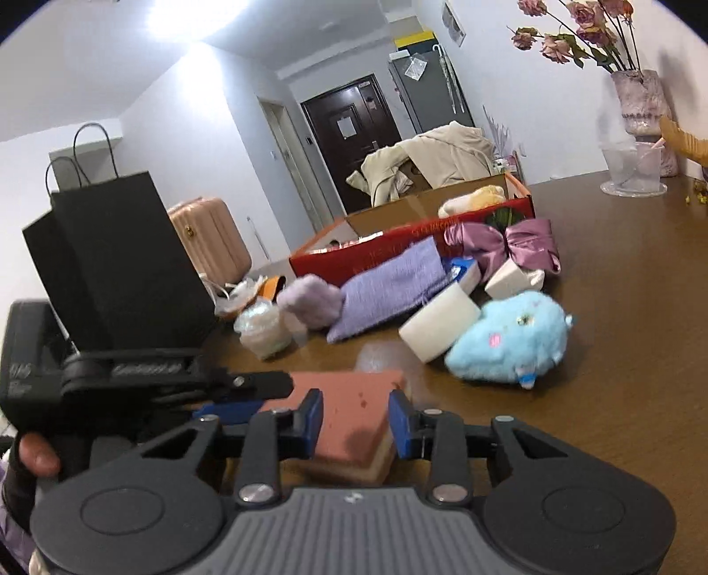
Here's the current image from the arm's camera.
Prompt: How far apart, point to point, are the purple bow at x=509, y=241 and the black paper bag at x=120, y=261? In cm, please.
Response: 49.7 cm.

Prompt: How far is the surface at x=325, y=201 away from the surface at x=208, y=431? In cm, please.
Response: 450.7 cm.

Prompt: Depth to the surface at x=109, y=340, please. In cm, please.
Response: 35.3 cm.

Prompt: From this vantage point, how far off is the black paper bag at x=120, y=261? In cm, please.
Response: 37.8 cm.

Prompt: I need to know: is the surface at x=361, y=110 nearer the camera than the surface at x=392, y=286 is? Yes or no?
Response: No.

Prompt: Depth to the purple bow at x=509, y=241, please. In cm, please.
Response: 29.3 cm.

